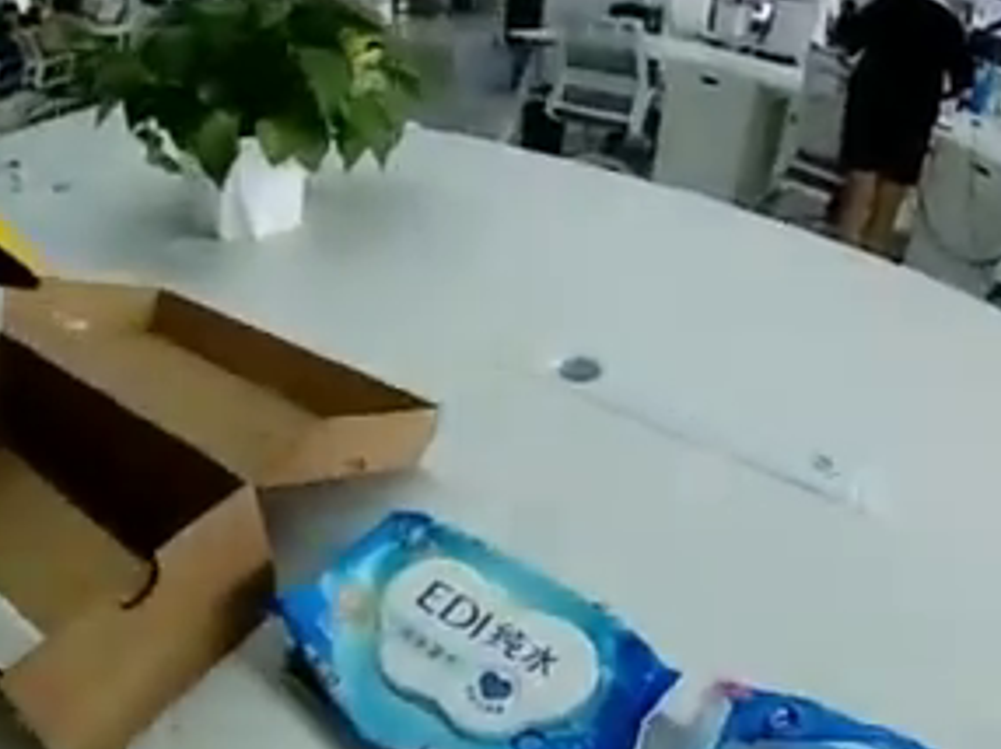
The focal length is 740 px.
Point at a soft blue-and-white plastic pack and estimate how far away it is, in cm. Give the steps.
Position in the image: (481, 673)
Opposite edges: (308, 585), (634, 748)
Apparent size = √((634 − 308)² + (748 − 585)²) = 364 px
Physical size ≈ 17.0 cm
Distance from the camera = focal length × physical size / apparent size = 740 × 17.0 / 364 = 34.6 cm
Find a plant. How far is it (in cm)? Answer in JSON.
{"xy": [292, 71], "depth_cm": 64.6}
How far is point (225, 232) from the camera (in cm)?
77.2
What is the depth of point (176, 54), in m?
0.569
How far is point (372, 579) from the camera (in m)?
0.364
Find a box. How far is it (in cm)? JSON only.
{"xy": [99, 446], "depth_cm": 41.1}
